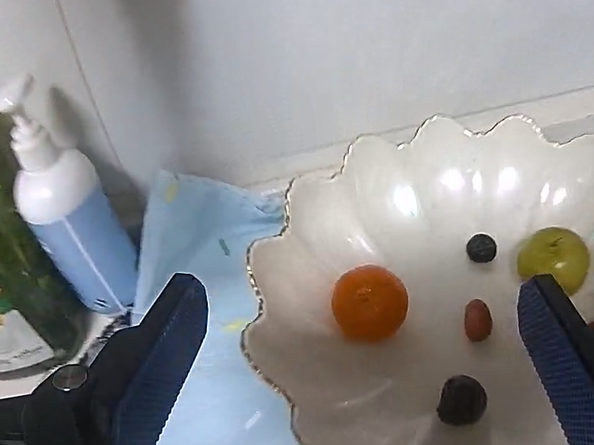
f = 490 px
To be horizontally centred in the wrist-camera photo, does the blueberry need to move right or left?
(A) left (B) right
A
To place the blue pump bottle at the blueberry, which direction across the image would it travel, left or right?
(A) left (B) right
B
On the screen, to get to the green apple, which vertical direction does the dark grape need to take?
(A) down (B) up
B
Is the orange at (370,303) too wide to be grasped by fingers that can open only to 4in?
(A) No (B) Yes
A
